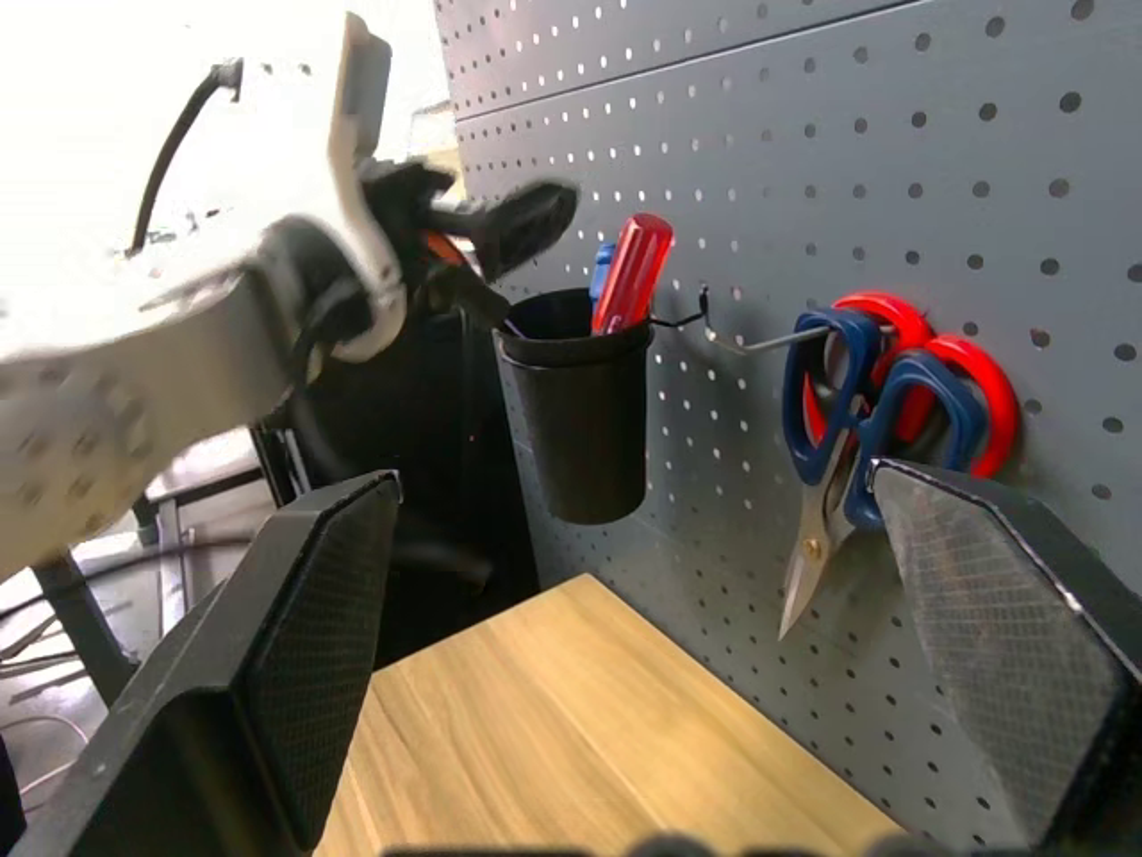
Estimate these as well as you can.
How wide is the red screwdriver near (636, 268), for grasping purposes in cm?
2.3 centimetres
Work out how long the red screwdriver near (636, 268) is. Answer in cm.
5.9 centimetres
